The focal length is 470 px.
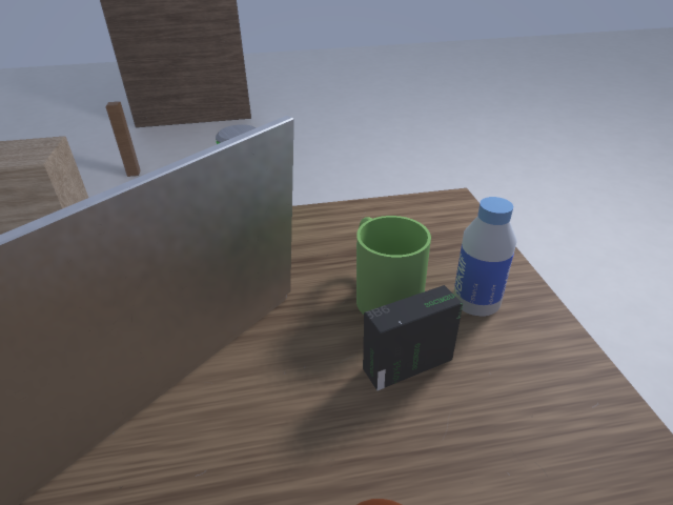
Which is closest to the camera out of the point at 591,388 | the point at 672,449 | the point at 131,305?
the point at 131,305

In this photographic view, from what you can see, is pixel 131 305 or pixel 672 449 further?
pixel 672 449

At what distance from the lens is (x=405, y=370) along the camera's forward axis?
1.364 feet

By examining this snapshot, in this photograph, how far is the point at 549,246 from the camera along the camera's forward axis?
6.122 ft

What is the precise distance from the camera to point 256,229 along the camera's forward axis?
0.410 metres

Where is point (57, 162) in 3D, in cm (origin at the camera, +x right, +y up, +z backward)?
(-107.1, 34.5, -180.9)

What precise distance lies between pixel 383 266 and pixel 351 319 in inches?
3.10

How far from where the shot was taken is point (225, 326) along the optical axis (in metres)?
0.442

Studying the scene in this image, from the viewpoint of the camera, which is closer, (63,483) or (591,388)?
(63,483)

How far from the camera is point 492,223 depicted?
43.4 cm

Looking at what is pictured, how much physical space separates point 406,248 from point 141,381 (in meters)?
0.283

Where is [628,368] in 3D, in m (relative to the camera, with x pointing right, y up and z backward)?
(0.849, -0.338, -1.372)

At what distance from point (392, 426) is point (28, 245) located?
0.949 feet

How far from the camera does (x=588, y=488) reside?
342mm

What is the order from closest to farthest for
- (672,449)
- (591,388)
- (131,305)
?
(131,305) < (672,449) < (591,388)

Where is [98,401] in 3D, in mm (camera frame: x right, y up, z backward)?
(-179, -112, -354)

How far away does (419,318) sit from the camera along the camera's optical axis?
0.384 m

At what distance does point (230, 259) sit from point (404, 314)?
0.502ft

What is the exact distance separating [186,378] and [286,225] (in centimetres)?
16.7

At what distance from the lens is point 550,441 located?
0.373 m

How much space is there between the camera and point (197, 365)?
0.436 meters

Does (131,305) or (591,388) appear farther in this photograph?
(591,388)

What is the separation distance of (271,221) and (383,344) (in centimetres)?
14.6
